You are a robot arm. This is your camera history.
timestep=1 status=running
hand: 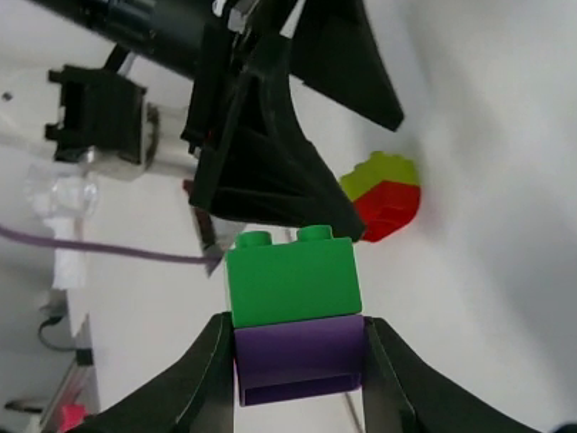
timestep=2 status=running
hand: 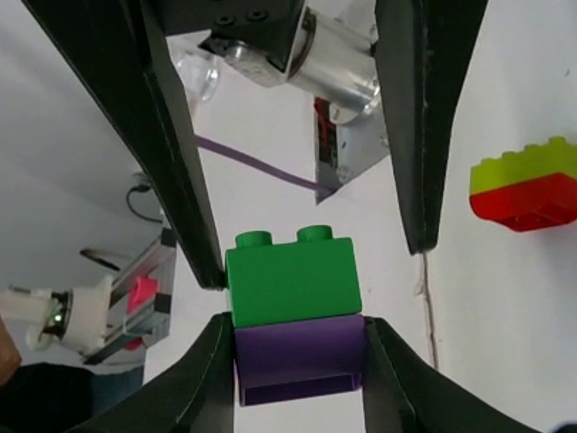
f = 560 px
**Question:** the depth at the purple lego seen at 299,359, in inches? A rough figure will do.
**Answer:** Approximately 5 inches.

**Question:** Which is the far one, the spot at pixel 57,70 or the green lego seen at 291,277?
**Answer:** The spot at pixel 57,70.

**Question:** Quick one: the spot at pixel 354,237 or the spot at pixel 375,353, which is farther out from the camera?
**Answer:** The spot at pixel 354,237.

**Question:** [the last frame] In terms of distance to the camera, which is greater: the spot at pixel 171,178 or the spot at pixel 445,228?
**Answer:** The spot at pixel 445,228.

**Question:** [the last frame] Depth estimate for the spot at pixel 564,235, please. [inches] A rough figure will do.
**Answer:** Approximately 12 inches.

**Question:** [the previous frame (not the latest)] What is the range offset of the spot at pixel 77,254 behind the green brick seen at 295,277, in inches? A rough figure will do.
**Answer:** Approximately 33 inches.

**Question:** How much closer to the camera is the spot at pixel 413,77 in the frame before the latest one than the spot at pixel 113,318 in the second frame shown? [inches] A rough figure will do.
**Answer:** 25 inches.

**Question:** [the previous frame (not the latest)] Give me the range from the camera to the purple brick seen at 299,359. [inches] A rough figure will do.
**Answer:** Approximately 5 inches.

